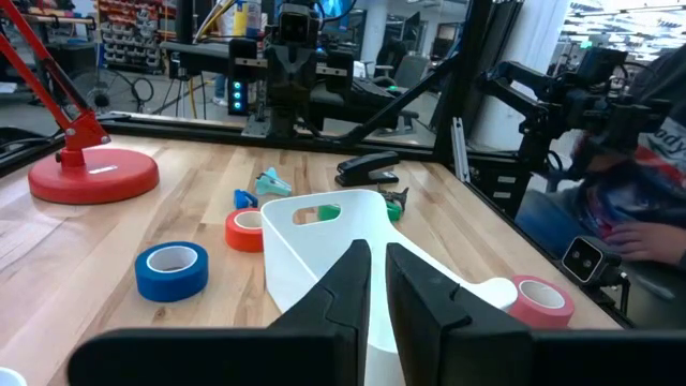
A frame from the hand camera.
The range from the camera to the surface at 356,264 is 0.087 m.
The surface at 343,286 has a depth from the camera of 0.074 m.
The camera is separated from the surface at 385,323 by 0.272 m.
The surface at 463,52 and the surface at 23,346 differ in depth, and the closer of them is the surface at 23,346.
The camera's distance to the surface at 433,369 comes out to 0.064 m.
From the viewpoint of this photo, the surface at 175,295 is 0.274 m away.
